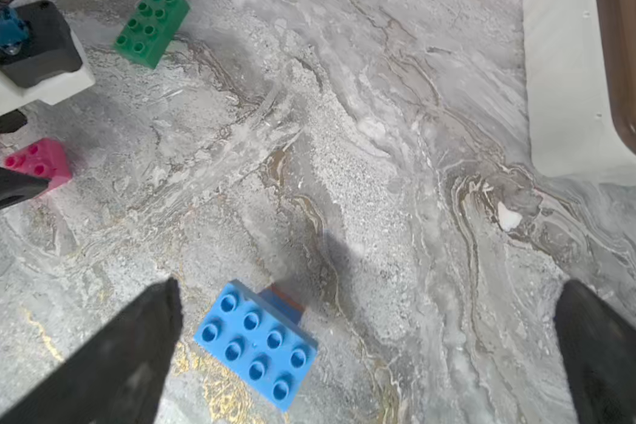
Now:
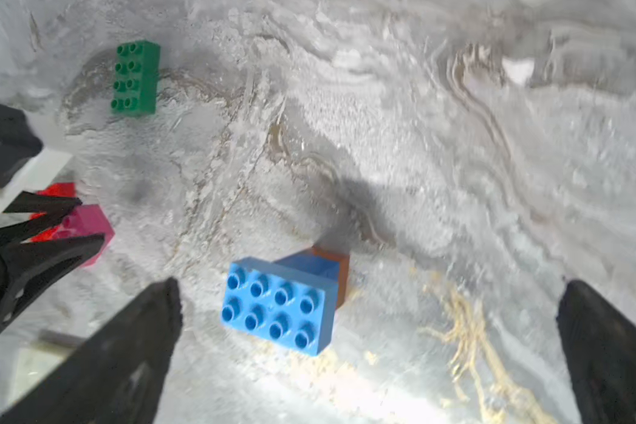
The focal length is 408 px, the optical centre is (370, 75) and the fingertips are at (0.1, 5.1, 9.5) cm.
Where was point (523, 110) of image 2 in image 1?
[500, 252]
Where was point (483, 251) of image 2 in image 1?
[426, 357]
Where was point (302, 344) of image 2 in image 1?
[279, 396]
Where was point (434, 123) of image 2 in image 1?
[426, 226]
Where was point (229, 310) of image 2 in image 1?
[212, 330]
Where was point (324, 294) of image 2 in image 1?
[313, 352]
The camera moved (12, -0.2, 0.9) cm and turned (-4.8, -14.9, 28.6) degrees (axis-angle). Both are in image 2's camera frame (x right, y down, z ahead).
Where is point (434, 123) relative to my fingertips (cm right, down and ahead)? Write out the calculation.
Match in image 1: (426, 226)
Lens distortion: small
With the camera's turn undone = (426, 226) rotated by (4.8, 14.9, -28.6) degrees = (598, 127)
Parallax in x = 598 - 434 = 164 px
Pixels from centre = 598 - 370 = 228 px
Depth = (focal length * move right - pixels from centre * move ahead) / parallax = (408 * 12 - 228 * 0.9) / 164 = (4896 - 205.2) / 164 = 4690.8 / 164 = 28.6 cm
Right of the camera ≈ 4.5 cm
Down from the camera ≈ 3.2 cm
From the fingertips = (right, down, depth) - fingertips = (4.5, 3.2, 28.6) - (0.1, 5.1, 9.5) = (4.4, -1.9, 19.1) cm
Would the fingertips close on that exact spot? no
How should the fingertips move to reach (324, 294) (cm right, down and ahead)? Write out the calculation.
Match in image 1: (313, 352)
Lens distortion: small
With the camera's turn undone = (313, 352) rotated by (4.8, 14.9, -28.6) degrees = (546, 283)
Parallax in x = 546 - 324 = 222 px
Pixels from centre = 546 - 370 = 176 px
Depth = (focal length * move right - pixels from centre * move ahead) / parallax = (408 * 12 - 176 * 0.9) / 222 = (4896 - 158.4) / 222 = 4737.6 / 222 = 21.3 cm
Right of the camera ≈ -2.4 cm
Down from the camera ≈ 10.7 cm
From the fingertips = (right, down, depth) - fingertips = (-2.4, 10.7, 21.3) - (0.1, 5.1, 9.5) = (-2.5, 5.6, 11.8) cm
Would the fingertips close on that exact spot? no
